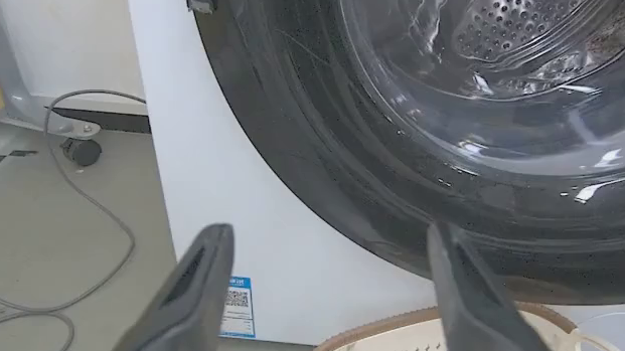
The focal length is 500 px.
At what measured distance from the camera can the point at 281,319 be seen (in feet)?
1.882

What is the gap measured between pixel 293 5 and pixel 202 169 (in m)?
0.181

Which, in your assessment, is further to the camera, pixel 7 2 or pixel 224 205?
pixel 7 2

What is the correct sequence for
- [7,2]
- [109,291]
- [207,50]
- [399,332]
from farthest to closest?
[7,2]
[109,291]
[399,332]
[207,50]

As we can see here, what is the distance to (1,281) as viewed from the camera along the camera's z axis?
73.8 centimetres

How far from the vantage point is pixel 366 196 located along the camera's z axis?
42.5 centimetres

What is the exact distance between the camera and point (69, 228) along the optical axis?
2.739 ft

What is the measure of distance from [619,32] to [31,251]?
0.836m

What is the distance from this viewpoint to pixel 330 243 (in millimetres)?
497

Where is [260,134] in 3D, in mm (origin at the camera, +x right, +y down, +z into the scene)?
(-42, -32, 404)

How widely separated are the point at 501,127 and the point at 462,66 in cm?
6.4

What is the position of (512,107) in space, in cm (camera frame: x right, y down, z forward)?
(18.0, -6.1, 43.8)

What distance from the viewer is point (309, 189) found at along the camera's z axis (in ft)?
1.400

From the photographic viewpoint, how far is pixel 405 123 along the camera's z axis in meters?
0.422

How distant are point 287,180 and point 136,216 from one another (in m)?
0.524

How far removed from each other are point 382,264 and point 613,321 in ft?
0.880

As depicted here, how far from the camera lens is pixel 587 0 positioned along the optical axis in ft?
1.283

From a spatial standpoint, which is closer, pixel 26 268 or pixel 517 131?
pixel 517 131

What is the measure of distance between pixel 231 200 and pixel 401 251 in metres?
0.170

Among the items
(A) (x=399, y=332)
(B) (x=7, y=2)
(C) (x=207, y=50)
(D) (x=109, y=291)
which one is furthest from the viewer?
(B) (x=7, y=2)

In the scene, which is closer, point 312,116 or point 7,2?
point 312,116

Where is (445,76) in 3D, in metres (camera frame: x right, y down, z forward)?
(0.117, -0.086, 0.432)

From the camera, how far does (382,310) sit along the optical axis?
0.543 meters
